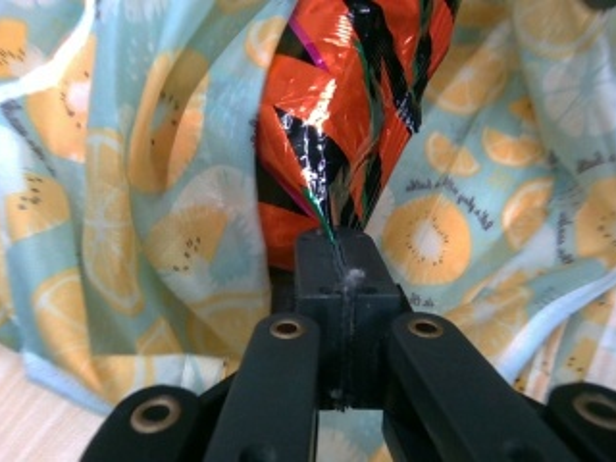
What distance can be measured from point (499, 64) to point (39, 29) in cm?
23.8

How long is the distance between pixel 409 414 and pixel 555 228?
15.2cm

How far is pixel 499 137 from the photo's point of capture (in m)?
0.225

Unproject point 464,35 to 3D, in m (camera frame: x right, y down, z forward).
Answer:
(0.093, -0.116, 0.250)

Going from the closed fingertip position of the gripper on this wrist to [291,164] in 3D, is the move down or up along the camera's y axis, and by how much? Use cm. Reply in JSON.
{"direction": "up", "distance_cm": 2.4}

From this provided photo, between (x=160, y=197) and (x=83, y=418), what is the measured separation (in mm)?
117

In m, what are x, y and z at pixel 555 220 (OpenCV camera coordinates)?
(0.111, -0.005, 0.190)

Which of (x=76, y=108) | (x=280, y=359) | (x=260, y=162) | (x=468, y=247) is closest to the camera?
(x=280, y=359)

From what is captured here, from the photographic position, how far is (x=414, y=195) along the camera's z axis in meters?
0.215

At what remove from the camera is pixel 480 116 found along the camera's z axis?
0.230 metres

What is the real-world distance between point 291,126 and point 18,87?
14.1 centimetres

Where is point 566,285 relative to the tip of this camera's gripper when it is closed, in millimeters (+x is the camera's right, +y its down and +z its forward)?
(94, 15, 52)

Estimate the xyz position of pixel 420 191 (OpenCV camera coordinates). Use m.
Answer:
(0.058, -0.020, 0.216)

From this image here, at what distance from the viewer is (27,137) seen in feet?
0.551

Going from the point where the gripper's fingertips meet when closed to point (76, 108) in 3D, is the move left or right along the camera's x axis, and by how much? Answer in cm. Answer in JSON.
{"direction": "left", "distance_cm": 10.2}

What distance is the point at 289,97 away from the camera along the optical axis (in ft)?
0.359

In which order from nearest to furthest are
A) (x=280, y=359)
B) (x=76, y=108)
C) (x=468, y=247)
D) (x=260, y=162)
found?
(x=280, y=359)
(x=260, y=162)
(x=76, y=108)
(x=468, y=247)

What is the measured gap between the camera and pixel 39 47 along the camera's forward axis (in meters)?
0.177

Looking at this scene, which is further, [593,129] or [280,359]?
[593,129]

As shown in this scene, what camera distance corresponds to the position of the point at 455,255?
7.93 inches

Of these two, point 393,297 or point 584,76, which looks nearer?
point 393,297

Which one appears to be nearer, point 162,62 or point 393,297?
point 393,297

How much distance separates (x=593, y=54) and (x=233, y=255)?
0.558 feet

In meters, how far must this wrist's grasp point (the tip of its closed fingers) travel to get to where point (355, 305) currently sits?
0.033

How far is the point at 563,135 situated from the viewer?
185mm

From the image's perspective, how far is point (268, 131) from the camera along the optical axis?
0.362ft

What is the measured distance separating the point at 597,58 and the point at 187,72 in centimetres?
16.6
